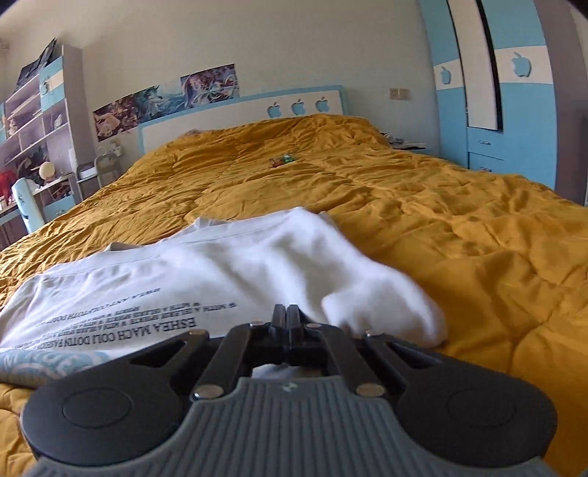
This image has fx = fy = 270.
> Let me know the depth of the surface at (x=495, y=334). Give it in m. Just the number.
0.113
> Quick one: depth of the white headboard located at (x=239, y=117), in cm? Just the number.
173.5
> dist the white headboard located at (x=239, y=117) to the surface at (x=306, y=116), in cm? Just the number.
47.6
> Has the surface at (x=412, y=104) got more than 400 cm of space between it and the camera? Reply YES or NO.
NO.
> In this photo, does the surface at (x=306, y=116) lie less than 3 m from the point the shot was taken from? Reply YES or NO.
YES.
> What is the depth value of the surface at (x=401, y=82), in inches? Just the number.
66.8
